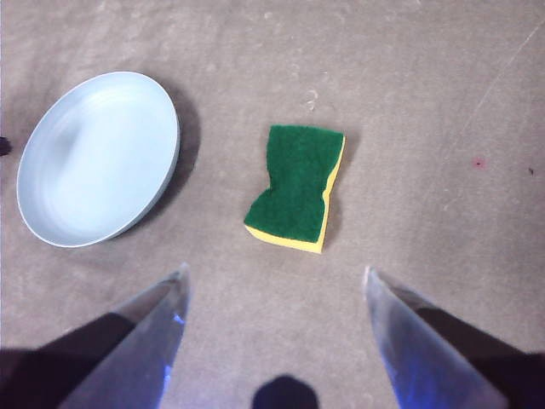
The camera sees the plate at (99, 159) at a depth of 42.5 centimeters.
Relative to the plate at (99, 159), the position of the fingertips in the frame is lower.
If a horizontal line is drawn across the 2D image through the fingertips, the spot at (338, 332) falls below it.
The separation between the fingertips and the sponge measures 17.8 centimeters.
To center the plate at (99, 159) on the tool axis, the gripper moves 19.7 centimeters left and 3.7 centimeters down.
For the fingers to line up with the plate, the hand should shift 19.7 centimeters left.
